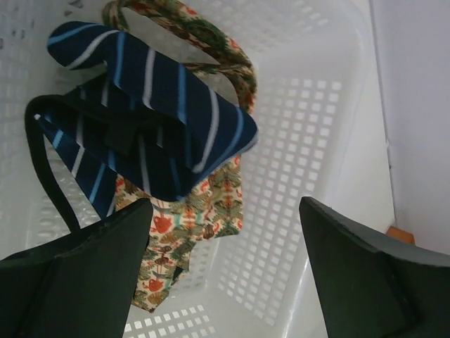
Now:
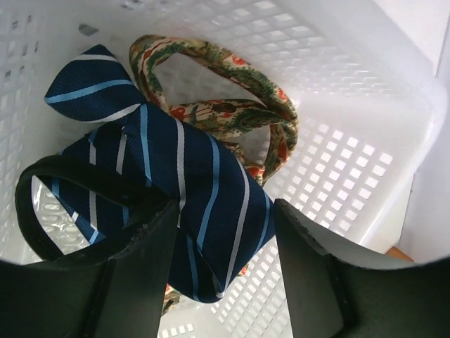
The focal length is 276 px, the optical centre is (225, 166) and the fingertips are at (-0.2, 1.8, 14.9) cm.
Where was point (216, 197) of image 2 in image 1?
[184, 103]
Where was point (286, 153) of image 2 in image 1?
[251, 97]
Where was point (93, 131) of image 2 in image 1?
[83, 83]
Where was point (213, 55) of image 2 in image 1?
[170, 5]
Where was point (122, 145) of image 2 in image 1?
[106, 88]
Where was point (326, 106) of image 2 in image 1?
[280, 61]
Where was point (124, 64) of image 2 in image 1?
[96, 22]
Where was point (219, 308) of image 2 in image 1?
[225, 283]
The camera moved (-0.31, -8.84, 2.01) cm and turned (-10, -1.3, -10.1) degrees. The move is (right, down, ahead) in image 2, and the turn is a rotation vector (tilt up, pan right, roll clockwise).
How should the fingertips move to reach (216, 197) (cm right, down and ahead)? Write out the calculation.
In image 1: (184, 103)
Lens distortion: small
Corrected for the turn = (184, 103) rotated by (10, 1.3, 10.1) degrees = (205, 44)
Shift in y = 44 − 197 = -153 px
Pixels from centre = 44 − 166 = -122 px
Depth = (focal length × move down − pixels from centre × move ahead) ÷ shift = (276 × (-8.84) − (-122) × 2.01) ÷ (-153) = (-2439.84 − (-245.22)) ÷ (-153) = -2194.62 ÷ (-153) = 14.3 cm
Right of the camera = (x − centre x) × depth ÷ focal length = (216 − 225) × 14.3 ÷ 276 = -0.5 cm
Down from the camera = (y − centre y) × depth ÷ focal length = (197 − 166) × 14.3 ÷ 276 = 1.6 cm
Offset = (right, down, depth) − fingertips = (-0.5, 1.6, 14.3) − (-0.2, 1.8, 14.9) = (-0.3, -0.2, -0.6) cm
Would the fingertips close on that exact spot? yes
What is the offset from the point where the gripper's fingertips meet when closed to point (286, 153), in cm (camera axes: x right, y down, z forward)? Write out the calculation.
In image 1: (251, 97)
Lens distortion: small
Corrected for the turn = (251, 97) rotated by (10, 1.3, 10.1) degrees = (276, 50)
Shift in y = 50 − 153 = -103 px
Pixels from centre = 50 − 166 = -116 px
Depth = (focal length × move down − pixels from centre × move ahead) ÷ shift = (276 × (-8.84) − (-116) × 2.01) ÷ (-103) = (-2439.84 − (-233.16)) ÷ (-103) = -2206.68 ÷ (-103) = 21.4 cm
Right of the camera = (x − centre x) × depth ÷ focal length = (286 − 225) × 21.4 ÷ 276 = 4.7 cm
Down from the camera = (y − centre y) × depth ÷ focal length = (153 − 166) × 21.4 ÷ 276 = -1.0 cm
Offset = (right, down, depth) − fingertips = (4.7, -1.0, 21.4) − (-0.2, 1.8, 14.9) = (4.9, -2.8, 6.5) cm
Would the fingertips close on that exact spot? no
